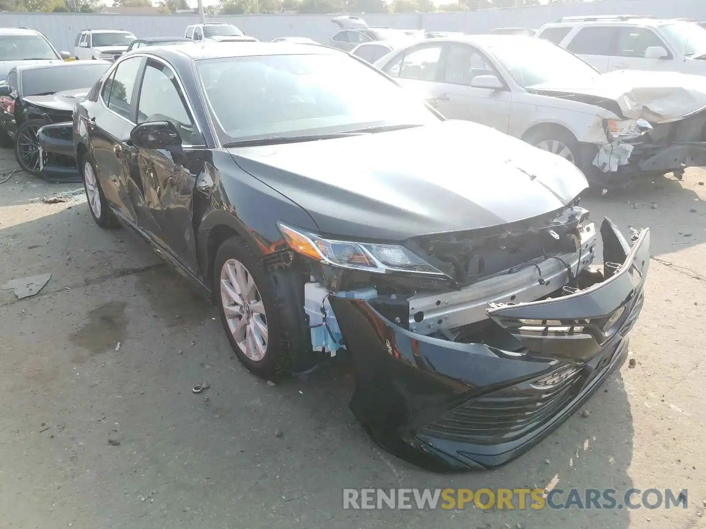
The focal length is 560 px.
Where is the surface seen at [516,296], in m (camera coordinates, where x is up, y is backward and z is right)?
(-0.14, -2.46, 0.72)

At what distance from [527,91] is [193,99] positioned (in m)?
4.33

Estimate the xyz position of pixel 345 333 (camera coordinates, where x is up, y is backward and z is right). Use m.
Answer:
(-0.29, -2.36, -0.03)

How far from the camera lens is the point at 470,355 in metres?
2.11

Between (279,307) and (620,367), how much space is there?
1872 mm

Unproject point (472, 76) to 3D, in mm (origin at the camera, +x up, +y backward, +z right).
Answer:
(2278, -6812, 1453)

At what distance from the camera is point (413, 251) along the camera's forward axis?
7.79 ft

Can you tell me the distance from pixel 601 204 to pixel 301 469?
16.2ft

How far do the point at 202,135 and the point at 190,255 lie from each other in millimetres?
762

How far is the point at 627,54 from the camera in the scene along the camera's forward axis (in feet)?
30.8

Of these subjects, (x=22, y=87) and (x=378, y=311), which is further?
(x=22, y=87)

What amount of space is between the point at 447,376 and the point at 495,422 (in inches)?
12.4

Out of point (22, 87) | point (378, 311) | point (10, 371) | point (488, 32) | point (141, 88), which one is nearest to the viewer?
point (378, 311)

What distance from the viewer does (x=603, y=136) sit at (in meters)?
5.80

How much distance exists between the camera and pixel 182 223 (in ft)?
11.3

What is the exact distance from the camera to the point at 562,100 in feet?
19.9

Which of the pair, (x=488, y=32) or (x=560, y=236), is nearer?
(x=560, y=236)

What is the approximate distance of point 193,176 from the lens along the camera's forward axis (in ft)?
10.5

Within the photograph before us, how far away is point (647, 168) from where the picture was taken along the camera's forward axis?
5.80 meters

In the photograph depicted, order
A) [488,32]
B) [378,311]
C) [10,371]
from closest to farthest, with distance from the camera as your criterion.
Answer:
1. [378,311]
2. [10,371]
3. [488,32]

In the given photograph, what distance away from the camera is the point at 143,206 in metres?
4.02

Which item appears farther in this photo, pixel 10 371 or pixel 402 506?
pixel 10 371

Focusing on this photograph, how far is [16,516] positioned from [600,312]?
254 cm
